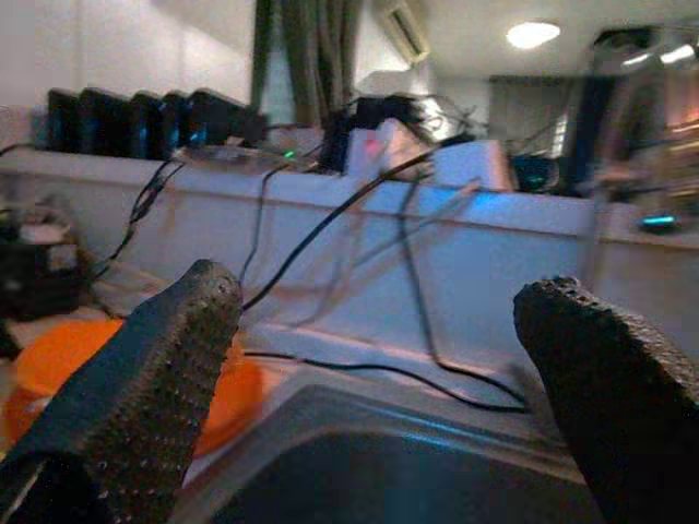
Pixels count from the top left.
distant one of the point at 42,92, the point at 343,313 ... The point at 42,92
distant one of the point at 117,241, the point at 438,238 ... The point at 117,241
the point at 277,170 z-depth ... 52.6 centimetres
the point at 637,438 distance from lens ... 6.6 centimetres
